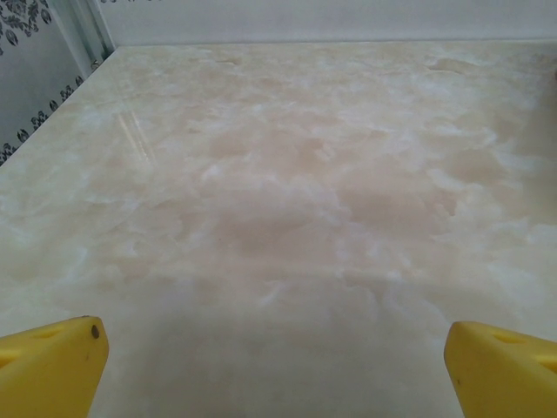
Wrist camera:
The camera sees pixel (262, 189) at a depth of 228 mm.
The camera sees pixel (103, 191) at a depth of 239 mm.
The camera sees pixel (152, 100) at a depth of 318 mm.
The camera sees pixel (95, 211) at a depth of 226 mm.
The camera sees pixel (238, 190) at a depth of 229 mm.
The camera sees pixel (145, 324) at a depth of 170 mm.
